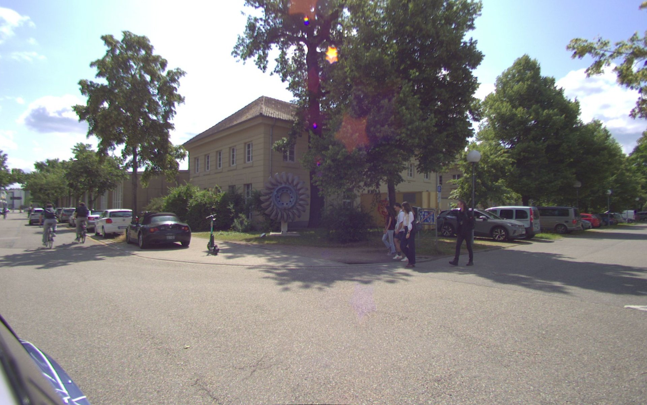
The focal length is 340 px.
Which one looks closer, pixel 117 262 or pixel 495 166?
pixel 117 262

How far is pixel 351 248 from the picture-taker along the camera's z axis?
12919 millimetres

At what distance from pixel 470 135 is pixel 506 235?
5.54m

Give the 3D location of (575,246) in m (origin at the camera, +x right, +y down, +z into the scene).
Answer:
(11.36, 1.92, 14.89)

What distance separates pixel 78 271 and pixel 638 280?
39.4 feet

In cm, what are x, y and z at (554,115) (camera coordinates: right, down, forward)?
(1796, -636, 2560)

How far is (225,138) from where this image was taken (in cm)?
2854

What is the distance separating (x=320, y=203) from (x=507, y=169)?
50.7 ft

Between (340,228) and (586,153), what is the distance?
77.5ft

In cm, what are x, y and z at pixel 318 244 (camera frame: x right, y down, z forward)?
(2, 171, 1373)

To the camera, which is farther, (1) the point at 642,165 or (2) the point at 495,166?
(1) the point at 642,165

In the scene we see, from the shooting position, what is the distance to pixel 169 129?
52.5ft

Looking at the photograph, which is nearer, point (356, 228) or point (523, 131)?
point (356, 228)

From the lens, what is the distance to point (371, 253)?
1165cm

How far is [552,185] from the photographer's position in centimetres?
2539

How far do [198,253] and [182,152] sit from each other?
858 cm

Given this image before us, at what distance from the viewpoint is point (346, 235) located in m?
13.5

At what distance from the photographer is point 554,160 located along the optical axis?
28.4 m

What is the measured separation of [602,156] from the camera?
81.0ft

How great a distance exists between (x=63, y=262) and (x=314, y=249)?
758 centimetres

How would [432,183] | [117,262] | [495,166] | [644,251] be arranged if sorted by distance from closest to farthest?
[117,262] < [644,251] < [495,166] < [432,183]

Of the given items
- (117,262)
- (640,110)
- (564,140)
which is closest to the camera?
(640,110)

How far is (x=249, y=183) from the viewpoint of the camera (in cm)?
2532
